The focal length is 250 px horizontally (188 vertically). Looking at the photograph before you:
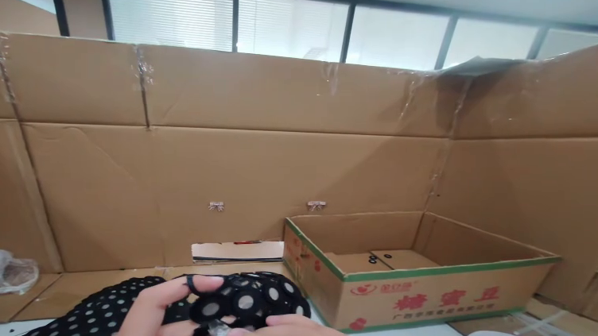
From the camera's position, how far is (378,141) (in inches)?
26.30

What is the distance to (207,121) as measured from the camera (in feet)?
1.711

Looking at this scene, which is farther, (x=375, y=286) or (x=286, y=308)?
(x=375, y=286)

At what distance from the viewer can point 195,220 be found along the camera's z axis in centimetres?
54.7

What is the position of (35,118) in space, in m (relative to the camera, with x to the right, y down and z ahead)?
(-0.479, -0.122, 0.421)

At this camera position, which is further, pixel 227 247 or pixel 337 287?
pixel 227 247

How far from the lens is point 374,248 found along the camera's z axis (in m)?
0.733

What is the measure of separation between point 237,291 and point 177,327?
0.042 meters

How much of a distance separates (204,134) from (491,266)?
60.1 cm

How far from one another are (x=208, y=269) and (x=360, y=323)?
355mm

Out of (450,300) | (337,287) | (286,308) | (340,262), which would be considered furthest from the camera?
(340,262)

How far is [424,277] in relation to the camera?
410 mm

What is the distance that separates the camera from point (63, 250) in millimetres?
464

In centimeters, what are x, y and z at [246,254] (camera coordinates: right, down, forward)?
(-15.2, 33.2, 67.8)

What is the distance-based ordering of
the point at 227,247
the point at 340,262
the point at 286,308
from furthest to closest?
the point at 227,247, the point at 340,262, the point at 286,308

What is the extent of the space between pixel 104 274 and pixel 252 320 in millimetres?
583

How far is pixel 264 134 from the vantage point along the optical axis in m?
0.567

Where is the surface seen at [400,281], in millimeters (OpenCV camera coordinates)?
(159, 239, 395)

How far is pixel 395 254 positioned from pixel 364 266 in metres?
0.130

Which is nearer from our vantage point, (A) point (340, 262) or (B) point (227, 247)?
(A) point (340, 262)

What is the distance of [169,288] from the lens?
0.111 m

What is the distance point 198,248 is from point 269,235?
0.320 metres

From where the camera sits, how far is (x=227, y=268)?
0.543m
